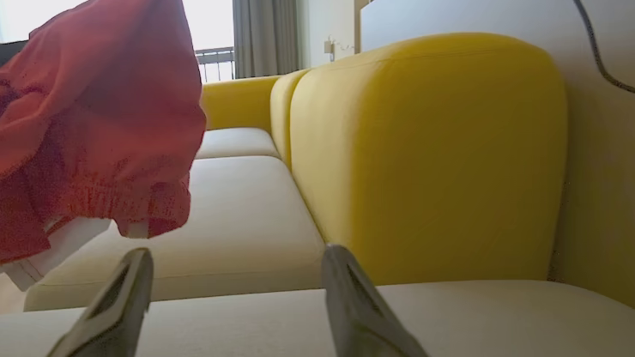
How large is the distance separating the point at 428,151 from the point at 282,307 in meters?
0.325

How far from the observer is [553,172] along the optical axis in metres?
0.689

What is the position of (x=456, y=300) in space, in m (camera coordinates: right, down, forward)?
(0.160, 0.144, 0.522)

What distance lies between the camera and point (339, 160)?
0.769 metres

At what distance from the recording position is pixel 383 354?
0.254ft

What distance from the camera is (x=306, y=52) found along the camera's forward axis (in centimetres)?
340.0

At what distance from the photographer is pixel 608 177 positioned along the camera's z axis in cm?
63.6

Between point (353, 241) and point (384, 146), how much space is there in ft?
0.527

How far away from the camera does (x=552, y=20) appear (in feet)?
2.418

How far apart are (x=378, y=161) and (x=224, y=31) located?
3651 millimetres

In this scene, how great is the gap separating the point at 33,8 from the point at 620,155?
460.1cm

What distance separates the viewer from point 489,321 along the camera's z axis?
0.467 metres

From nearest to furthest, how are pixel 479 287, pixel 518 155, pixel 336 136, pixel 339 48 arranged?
pixel 479 287 → pixel 518 155 → pixel 336 136 → pixel 339 48

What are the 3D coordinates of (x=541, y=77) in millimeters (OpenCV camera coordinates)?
(302, -136, 667)

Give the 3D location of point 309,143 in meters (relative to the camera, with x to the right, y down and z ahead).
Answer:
(-0.024, -0.092, 1.175)

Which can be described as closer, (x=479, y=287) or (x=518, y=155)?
(x=479, y=287)

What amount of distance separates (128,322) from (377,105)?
61.5 cm

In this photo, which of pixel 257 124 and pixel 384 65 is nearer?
pixel 384 65

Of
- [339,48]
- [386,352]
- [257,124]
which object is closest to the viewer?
[386,352]

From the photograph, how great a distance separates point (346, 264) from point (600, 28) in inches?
26.92

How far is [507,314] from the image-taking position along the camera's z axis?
0.488 meters

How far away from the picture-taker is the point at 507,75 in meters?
0.658

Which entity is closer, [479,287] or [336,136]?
[479,287]
